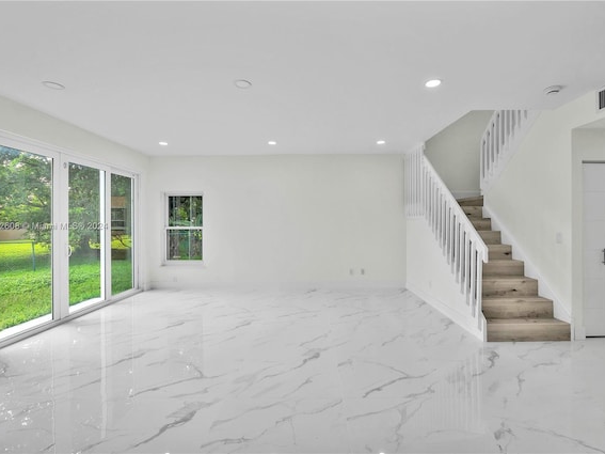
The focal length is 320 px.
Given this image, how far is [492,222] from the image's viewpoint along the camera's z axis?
4.75 metres

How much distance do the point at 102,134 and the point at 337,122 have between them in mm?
3332

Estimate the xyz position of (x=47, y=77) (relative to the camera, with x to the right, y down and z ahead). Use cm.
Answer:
(-221, -130, 284)

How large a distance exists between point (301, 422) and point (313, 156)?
4717 millimetres

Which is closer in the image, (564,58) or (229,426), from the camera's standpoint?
(229,426)

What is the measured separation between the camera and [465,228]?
3.71 m

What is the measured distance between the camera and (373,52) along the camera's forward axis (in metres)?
2.35

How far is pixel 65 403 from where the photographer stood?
2.29 m

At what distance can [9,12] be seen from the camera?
197cm

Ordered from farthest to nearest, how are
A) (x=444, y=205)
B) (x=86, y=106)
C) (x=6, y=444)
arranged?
1. (x=444, y=205)
2. (x=86, y=106)
3. (x=6, y=444)

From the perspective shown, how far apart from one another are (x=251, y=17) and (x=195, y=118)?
215 centimetres

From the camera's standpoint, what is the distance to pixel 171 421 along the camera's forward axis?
2062 mm

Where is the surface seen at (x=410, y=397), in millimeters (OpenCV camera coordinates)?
(777, 1227, 2264)

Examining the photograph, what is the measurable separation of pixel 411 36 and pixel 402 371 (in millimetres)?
2560

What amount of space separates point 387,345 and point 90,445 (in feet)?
8.14

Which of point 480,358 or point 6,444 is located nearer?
point 6,444

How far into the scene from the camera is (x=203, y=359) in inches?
116

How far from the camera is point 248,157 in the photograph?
6.07 m

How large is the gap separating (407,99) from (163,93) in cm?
243

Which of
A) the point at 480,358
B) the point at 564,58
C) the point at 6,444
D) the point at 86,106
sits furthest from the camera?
the point at 86,106

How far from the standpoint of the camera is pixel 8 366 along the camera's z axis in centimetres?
291

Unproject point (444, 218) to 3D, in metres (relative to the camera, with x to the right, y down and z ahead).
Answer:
(1.98, -0.12, 4.38)

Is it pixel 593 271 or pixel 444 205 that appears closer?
pixel 593 271
